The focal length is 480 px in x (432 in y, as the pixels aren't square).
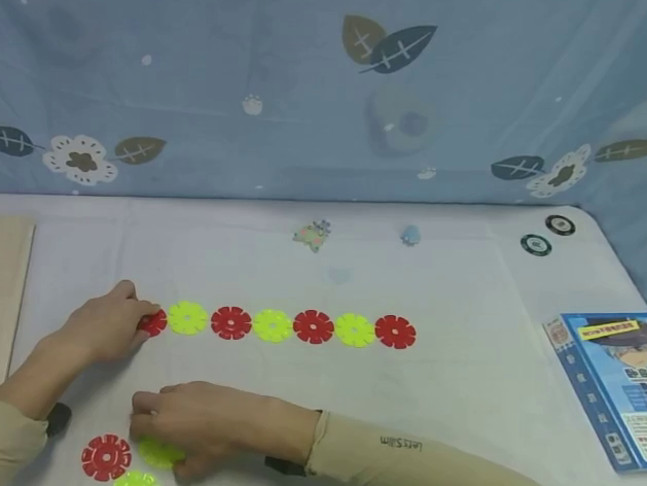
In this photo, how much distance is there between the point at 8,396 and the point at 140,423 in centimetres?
11.9

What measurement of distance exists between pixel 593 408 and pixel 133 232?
1.876 feet

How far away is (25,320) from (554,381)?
1.996ft

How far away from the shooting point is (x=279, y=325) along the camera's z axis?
1.855 feet

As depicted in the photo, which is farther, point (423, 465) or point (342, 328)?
point (342, 328)

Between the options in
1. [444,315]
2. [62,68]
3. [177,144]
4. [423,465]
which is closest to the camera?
[423,465]

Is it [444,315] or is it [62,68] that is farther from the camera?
[444,315]

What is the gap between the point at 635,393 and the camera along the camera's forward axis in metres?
0.584

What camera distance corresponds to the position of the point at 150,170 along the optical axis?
59.9cm

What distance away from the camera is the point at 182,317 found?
539 millimetres

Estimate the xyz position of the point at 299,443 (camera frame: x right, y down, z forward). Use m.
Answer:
(-0.017, 0.175, 0.371)

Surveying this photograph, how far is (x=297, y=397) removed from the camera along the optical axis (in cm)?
51.9

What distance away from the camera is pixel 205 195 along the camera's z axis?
0.651m

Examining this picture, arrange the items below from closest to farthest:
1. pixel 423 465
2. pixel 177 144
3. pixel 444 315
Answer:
pixel 423 465 < pixel 177 144 < pixel 444 315

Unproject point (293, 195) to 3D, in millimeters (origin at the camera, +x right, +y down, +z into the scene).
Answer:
(-43, -72, 684)

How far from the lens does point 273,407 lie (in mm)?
386

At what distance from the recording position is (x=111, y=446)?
1.380ft

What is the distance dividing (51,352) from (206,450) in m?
0.165

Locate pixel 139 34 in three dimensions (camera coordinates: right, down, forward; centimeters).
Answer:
(-17.6, -22.3, 46.0)

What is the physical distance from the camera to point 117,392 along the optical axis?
1.492 feet

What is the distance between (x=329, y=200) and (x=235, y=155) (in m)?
0.167

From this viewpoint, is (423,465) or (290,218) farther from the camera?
(290,218)

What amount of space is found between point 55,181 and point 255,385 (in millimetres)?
397
